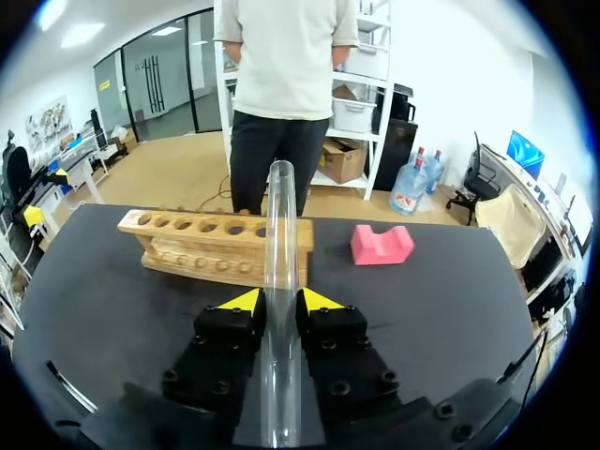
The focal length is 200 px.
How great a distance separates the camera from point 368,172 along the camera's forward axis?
1535 mm

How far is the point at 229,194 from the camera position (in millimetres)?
1635

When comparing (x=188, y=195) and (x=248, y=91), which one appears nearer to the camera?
(x=248, y=91)

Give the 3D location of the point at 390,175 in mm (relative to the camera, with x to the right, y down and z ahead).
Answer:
(908, -380, 1560)

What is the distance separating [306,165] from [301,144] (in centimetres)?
10.0

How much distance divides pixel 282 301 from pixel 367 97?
183.3 cm

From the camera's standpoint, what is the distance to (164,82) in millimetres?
2278

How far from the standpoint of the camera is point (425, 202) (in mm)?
1563

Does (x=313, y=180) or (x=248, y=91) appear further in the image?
(x=313, y=180)

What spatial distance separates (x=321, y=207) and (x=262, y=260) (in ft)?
4.25

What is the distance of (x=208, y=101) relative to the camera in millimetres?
2607

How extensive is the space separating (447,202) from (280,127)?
1.97 metres

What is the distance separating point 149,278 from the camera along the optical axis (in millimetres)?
222

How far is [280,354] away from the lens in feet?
0.28

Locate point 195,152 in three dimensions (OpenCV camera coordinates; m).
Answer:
(-1.219, -0.879, 2.320)

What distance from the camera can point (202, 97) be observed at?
8.420 ft

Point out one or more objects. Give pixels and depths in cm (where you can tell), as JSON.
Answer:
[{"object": "wooden rack", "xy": [217, 246]}, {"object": "pink block", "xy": [382, 244], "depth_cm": 25.4}, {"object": "test tube", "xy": [279, 244], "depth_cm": 12.2}]

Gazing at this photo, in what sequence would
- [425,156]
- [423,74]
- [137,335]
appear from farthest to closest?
[425,156] → [423,74] → [137,335]
